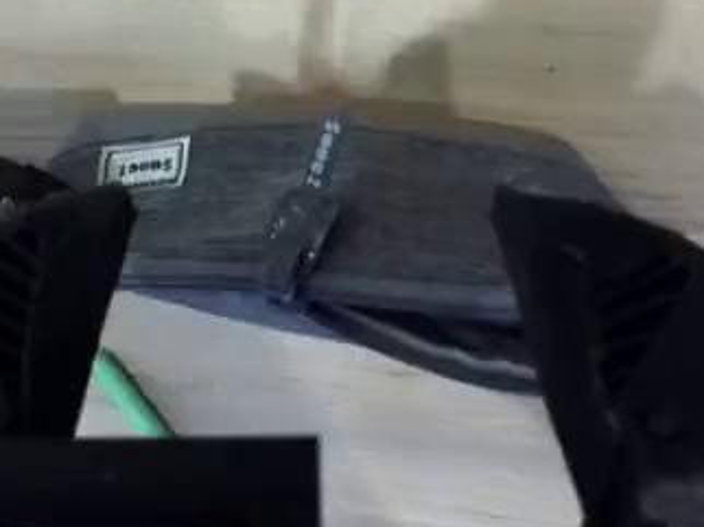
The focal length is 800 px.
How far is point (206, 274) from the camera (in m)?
0.24
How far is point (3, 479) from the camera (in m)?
0.10
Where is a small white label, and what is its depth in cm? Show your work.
Position in the image: (134, 162)
Opposite edges: (98, 165), (188, 160)
Span in the image = √((188 - 98)² + (165 - 160)²) = 90 px
True span ≈ 3.5 cm
Depth = focal length × true span / span in the image = 800 × 3.5 / 90 = 31.1 cm
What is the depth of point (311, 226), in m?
0.24
